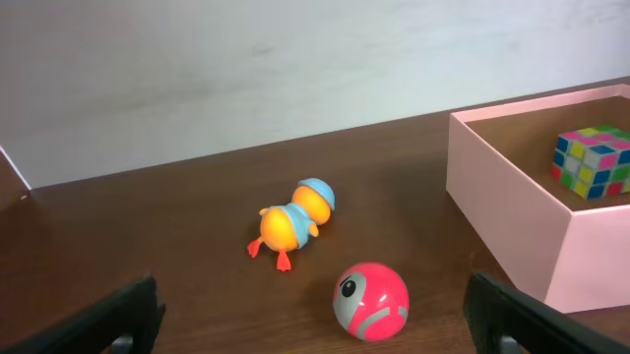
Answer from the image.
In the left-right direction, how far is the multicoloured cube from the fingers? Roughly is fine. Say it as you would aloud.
Right: two hundred eighty-one millimetres

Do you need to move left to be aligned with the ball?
No

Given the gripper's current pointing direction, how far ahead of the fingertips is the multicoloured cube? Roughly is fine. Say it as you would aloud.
Two hundred twenty-eight millimetres

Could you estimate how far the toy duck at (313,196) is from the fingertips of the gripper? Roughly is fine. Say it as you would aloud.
Two hundred seventy-seven millimetres

